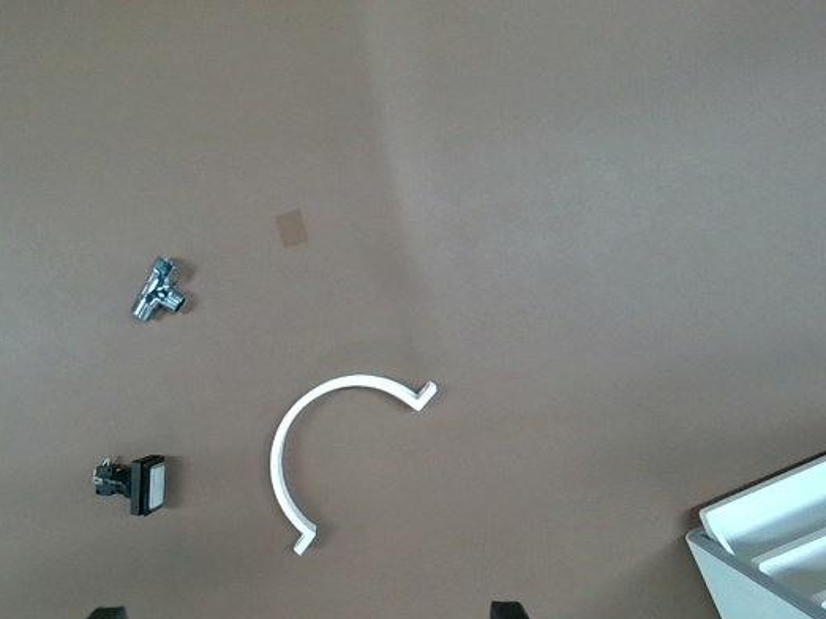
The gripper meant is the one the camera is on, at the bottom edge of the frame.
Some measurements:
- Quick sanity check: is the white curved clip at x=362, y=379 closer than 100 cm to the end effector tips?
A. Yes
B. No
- A
